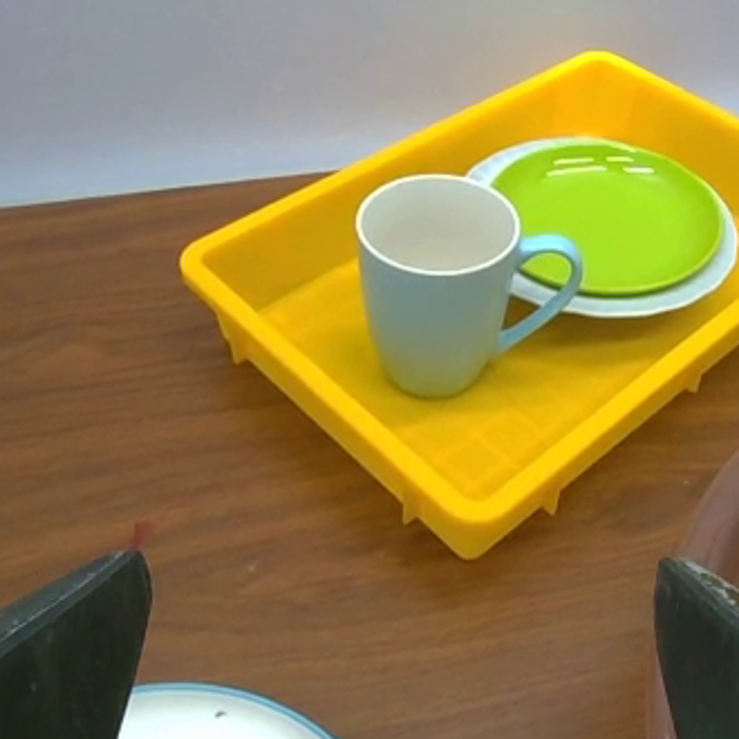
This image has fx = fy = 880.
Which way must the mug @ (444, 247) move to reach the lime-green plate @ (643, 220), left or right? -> right
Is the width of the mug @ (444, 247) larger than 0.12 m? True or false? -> false
